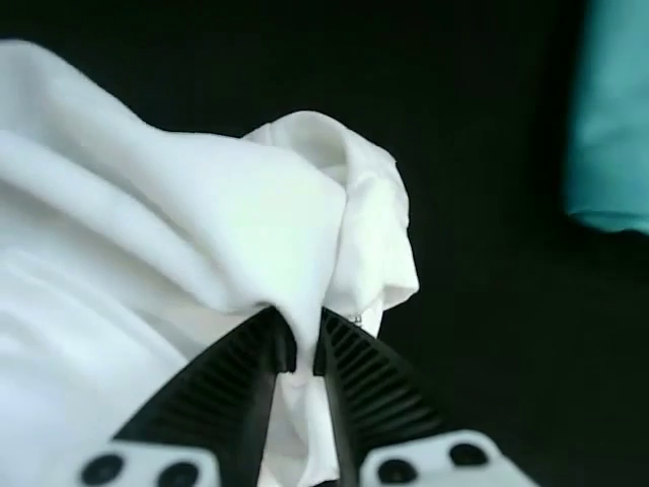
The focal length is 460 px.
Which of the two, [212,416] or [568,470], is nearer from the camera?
[212,416]

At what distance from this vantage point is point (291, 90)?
0.523 ft

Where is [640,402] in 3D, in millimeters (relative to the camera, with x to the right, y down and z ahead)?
(130, 67, 186)

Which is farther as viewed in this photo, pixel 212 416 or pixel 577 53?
pixel 577 53

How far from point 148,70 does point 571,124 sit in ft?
0.482

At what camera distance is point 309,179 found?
14.7 centimetres

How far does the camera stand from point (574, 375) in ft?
0.598

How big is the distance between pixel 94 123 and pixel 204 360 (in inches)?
3.32

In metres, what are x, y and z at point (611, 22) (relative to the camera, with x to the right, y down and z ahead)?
(0.099, -0.072, 0.155)

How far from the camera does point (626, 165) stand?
14.4cm

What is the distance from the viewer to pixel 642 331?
0.595 ft

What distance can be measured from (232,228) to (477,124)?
9.5 cm

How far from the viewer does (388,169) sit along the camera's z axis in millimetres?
161

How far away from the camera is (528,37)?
0.533ft

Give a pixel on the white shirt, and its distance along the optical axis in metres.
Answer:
(304, 202), 0.145 metres

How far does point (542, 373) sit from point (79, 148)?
7.25 inches

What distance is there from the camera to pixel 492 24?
0.161 meters
